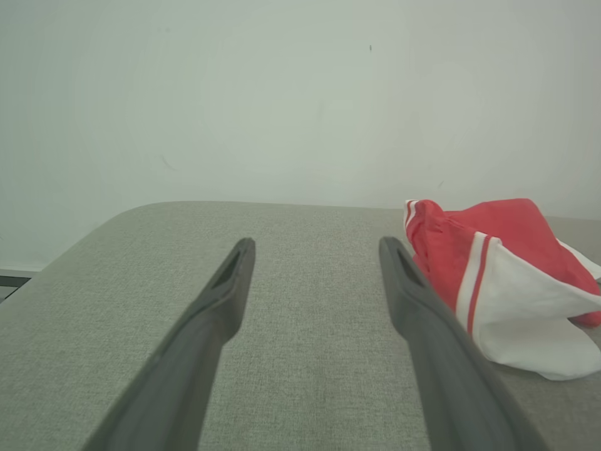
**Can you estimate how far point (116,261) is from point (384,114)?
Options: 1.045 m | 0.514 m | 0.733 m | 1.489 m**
0.514 m

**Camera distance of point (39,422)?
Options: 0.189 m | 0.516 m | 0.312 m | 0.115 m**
0.189 m

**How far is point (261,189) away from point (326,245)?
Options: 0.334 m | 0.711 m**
0.334 m

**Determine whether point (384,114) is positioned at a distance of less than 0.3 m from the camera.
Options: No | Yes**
No

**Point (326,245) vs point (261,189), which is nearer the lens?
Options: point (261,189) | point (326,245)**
point (326,245)

